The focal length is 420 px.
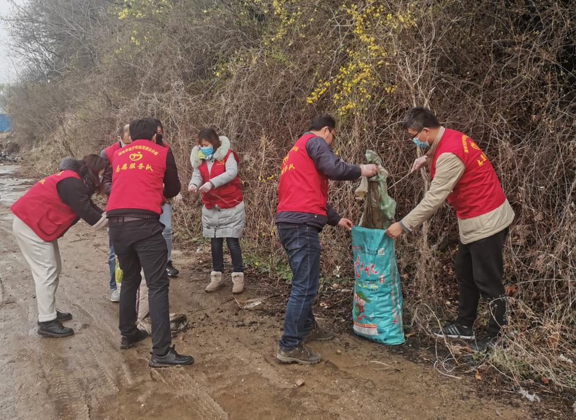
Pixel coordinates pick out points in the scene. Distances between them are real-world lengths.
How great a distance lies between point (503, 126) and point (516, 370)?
2323mm

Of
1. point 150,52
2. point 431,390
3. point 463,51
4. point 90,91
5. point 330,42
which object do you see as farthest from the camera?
point 90,91

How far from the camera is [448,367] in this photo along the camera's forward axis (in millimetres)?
3125

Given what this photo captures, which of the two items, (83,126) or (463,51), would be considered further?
(83,126)

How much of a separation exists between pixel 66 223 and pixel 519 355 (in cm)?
389

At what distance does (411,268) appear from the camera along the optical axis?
452 cm

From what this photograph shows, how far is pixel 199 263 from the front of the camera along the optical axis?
19.3 feet

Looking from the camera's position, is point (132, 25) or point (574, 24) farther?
point (132, 25)

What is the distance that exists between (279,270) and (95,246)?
3379 millimetres

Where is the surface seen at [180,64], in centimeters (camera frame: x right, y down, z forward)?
(-219, -295, 861)

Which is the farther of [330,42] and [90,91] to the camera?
[90,91]

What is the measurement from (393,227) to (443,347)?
3.55 ft

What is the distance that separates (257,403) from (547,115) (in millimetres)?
3533

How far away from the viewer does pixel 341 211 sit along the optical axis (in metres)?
4.92

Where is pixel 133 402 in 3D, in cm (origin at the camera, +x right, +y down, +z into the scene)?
(-103, 128, 282)

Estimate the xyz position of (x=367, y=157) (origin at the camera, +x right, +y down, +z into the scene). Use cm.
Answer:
(65, -43, 346)

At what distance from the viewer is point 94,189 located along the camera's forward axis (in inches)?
157

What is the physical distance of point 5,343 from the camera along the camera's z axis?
146 inches

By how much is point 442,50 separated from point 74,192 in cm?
389

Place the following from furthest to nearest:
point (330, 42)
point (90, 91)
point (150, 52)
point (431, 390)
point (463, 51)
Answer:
point (90, 91) → point (150, 52) → point (330, 42) → point (463, 51) → point (431, 390)

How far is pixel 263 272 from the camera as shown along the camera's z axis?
5.36 meters

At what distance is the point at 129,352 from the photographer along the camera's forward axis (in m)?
3.54

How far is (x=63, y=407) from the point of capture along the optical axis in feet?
9.21
